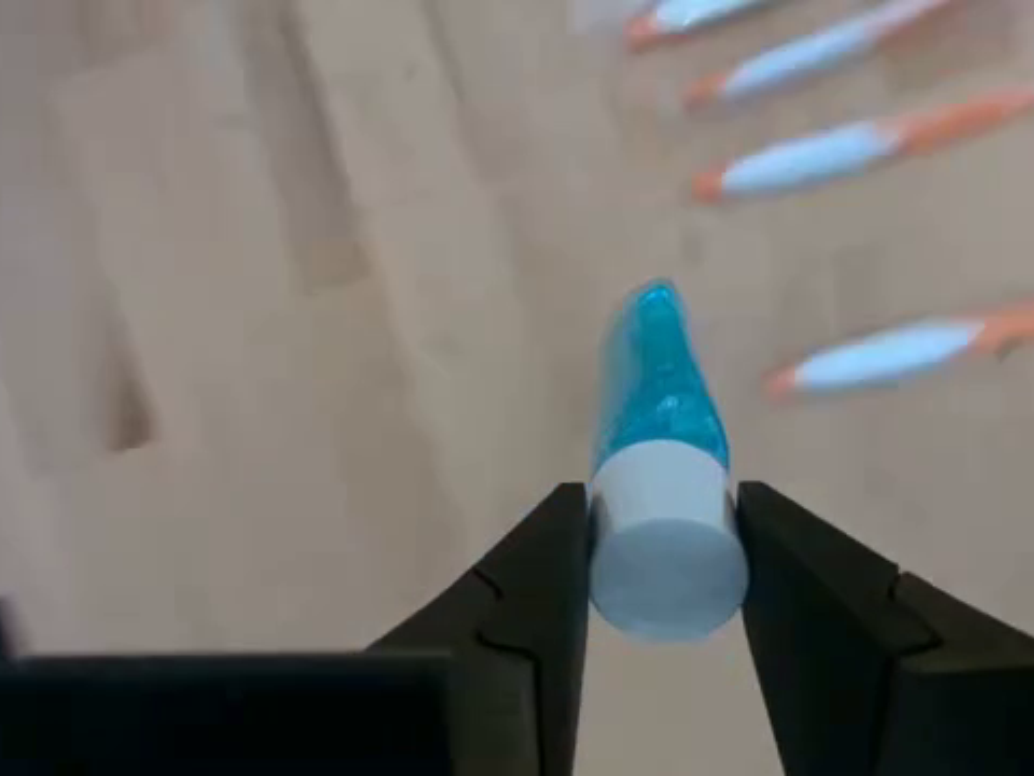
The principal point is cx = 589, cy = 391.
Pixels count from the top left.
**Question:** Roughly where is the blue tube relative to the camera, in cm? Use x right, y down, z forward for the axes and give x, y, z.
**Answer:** (1.1, 0.2, 11.8)

